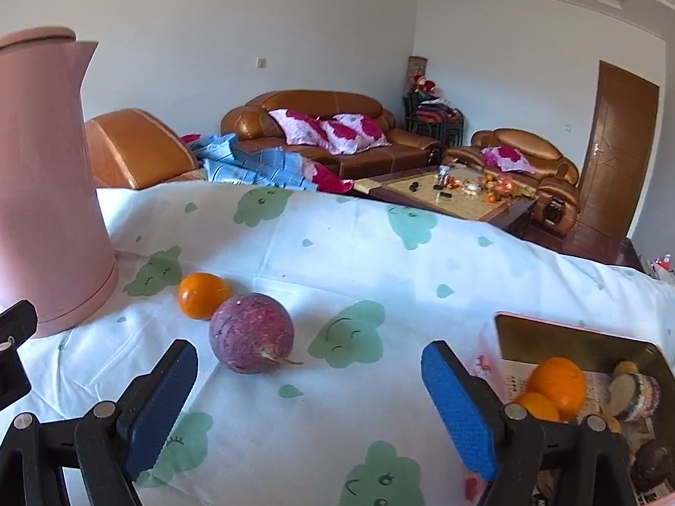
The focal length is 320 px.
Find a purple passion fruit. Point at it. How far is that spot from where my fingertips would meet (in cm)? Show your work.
Where the fingertips would meet: pixel (310, 344), depth ~ 12.9 cm
Purple passion fruit: pixel (251, 333), depth ~ 17.3 cm
Forward = object depth - fingertip depth = 17.3 - 12.9 = 4.4 cm
Right of the fingertips ~ -3.3 cm
Down from the fingertips ~ 0.6 cm
Total distance = sqrt(forward**2 + right**2 + down**2) = sqrt(4.4**2 + (-3.3)**2 + 0.6**2) = 5.5 cm
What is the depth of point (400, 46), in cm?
348.4
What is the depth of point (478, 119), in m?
3.451
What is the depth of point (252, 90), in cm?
249.7
